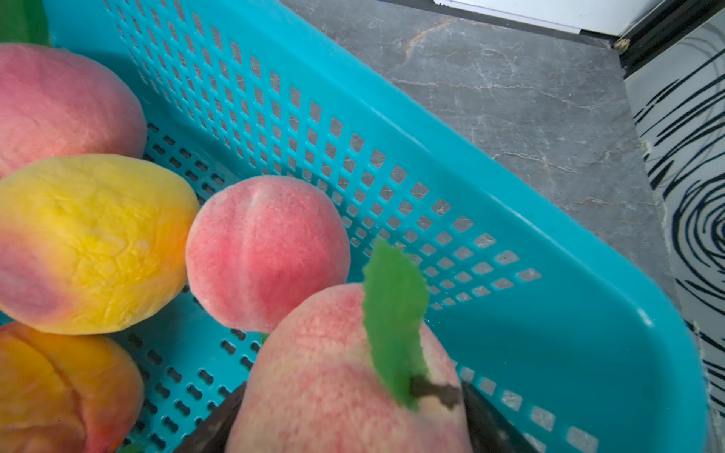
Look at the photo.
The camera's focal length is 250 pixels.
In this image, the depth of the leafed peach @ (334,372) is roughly 6 cm.
